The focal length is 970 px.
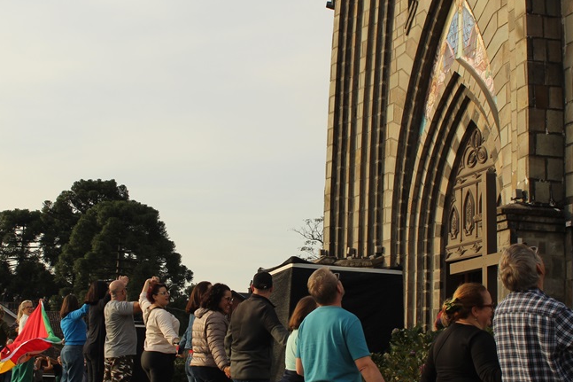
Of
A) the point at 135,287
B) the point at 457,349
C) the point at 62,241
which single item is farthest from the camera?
the point at 62,241

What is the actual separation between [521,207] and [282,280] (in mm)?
3771

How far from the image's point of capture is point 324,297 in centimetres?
657

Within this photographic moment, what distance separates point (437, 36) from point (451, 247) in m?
4.11

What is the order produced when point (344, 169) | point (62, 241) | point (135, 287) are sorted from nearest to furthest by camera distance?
point (344, 169), point (135, 287), point (62, 241)

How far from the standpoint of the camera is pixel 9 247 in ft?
210

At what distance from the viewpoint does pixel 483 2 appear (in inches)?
660

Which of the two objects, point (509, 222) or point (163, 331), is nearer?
point (163, 331)

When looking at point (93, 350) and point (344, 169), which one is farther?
point (344, 169)

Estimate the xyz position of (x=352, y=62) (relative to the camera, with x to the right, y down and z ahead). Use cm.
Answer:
(153, -295, 2234)

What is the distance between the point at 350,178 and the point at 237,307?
13403mm

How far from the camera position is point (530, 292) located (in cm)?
530

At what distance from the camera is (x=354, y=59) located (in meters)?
22.4

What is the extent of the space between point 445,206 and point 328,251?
4.12 metres

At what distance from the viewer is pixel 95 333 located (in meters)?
12.2

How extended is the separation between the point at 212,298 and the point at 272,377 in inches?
206

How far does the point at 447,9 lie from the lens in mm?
18598

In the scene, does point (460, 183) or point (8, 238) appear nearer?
point (460, 183)

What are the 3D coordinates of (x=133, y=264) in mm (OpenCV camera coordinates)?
(-8628, 4139, 54246)

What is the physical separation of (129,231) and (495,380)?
50377 mm

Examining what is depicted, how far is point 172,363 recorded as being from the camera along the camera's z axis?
1066 cm

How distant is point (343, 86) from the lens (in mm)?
22513

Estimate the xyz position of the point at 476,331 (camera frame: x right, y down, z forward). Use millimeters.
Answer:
(1112, 827, 5677)
